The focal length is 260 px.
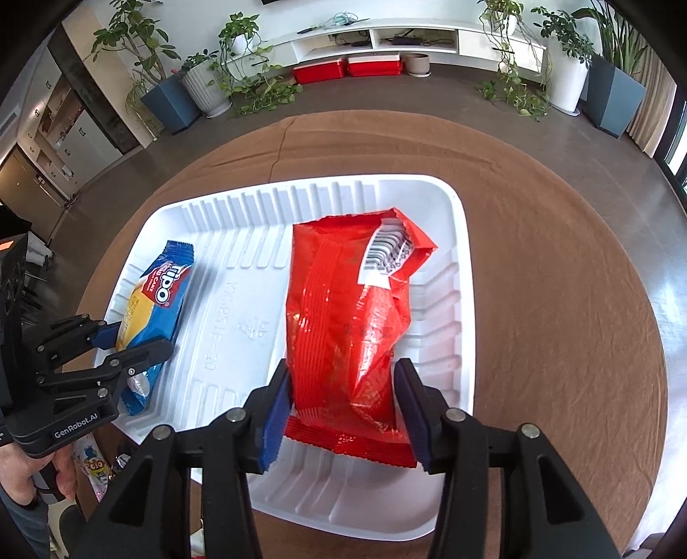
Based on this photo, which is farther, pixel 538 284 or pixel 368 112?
pixel 368 112

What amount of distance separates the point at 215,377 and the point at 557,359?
0.217 metres

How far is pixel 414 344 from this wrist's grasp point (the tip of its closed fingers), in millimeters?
38

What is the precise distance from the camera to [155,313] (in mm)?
151

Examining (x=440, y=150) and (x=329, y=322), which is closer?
(x=329, y=322)

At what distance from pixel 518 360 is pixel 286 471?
144mm

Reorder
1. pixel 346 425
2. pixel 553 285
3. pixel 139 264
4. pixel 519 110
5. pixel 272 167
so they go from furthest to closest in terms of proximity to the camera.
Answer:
1. pixel 519 110
2. pixel 272 167
3. pixel 139 264
4. pixel 553 285
5. pixel 346 425

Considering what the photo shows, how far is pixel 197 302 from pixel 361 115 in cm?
25.6

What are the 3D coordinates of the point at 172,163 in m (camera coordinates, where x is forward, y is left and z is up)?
(1.453, 1.271, 0.990)

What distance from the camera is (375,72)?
1.307 m

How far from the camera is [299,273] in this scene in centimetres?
10.6

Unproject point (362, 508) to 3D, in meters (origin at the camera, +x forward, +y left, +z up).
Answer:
(0.104, -0.009, -0.109)

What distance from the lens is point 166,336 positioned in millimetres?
158

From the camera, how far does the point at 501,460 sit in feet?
0.184

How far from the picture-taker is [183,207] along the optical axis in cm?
19.6

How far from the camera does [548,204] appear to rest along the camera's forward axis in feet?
0.517

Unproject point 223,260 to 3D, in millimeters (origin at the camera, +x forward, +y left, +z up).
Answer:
(192, 96, 29)

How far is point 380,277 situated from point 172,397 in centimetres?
17.2

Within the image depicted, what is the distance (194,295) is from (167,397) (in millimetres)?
84

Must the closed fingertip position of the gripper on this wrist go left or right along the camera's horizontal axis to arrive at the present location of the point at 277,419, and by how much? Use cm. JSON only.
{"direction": "left", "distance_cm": 2.3}

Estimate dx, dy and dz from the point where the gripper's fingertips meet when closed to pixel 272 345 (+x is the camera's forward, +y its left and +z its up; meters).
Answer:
(0.026, 0.045, 0.007)

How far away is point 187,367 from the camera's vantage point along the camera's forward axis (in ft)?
0.528

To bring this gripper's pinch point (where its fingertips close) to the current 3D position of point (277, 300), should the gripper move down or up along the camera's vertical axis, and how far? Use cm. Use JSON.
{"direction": "up", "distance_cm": 3.5}

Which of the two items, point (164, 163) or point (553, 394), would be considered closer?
point (553, 394)

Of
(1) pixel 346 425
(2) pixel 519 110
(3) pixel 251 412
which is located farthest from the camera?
(2) pixel 519 110

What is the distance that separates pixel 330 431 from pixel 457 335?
0.070 metres

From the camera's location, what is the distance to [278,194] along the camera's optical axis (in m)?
0.177
